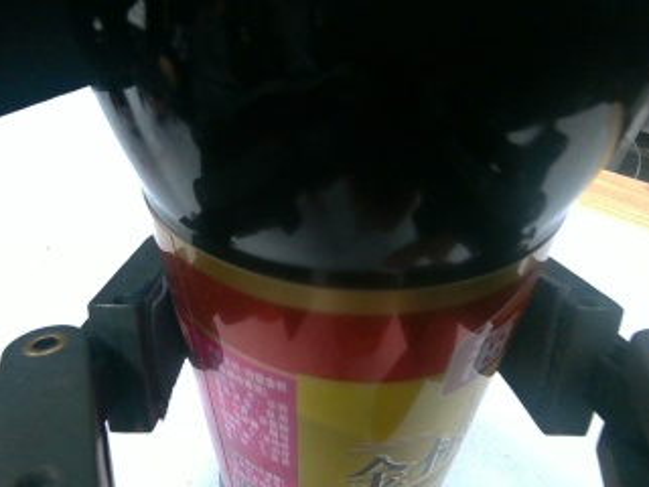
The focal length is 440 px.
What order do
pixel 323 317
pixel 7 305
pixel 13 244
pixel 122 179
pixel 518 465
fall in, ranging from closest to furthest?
pixel 323 317, pixel 518 465, pixel 7 305, pixel 13 244, pixel 122 179

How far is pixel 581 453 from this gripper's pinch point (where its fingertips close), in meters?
0.130

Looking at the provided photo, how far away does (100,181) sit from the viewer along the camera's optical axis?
0.947 feet

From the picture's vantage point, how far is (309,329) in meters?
0.058

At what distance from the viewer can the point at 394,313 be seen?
0.186 ft

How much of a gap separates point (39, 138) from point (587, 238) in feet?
1.270

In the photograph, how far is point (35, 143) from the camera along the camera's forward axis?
32.5cm

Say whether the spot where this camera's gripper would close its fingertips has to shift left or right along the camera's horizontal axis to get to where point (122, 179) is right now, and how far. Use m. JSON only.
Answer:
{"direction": "left", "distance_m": 0.140}

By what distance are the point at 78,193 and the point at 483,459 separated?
0.272m

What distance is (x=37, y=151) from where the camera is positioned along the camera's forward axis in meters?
0.315

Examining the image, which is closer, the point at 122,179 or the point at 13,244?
the point at 13,244

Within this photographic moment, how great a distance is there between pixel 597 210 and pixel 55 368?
0.343 m

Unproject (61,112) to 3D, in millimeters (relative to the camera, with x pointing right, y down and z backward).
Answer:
(-225, -112, -362)

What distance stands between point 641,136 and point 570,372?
164.2cm

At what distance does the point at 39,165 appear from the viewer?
0.301 meters

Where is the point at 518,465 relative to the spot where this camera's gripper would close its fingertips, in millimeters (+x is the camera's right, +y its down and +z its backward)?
(68, 74, -51)

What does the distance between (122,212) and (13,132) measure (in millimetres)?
156

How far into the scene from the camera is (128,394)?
7.2cm

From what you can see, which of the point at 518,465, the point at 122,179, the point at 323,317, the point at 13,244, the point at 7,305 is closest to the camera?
the point at 323,317

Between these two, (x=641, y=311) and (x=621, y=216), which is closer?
(x=641, y=311)

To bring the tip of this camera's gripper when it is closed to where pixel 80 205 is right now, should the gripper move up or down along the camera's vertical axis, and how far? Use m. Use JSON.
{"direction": "up", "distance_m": 0.030}

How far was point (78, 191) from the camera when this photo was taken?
0.918 ft

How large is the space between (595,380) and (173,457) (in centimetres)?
14.2

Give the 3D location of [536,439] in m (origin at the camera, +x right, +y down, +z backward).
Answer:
(0.080, 0.074, -0.171)

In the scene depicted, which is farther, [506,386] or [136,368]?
[506,386]

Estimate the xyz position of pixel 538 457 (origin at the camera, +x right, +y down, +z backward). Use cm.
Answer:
(7.8, 7.9, -16.6)

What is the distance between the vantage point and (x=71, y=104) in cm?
37.5
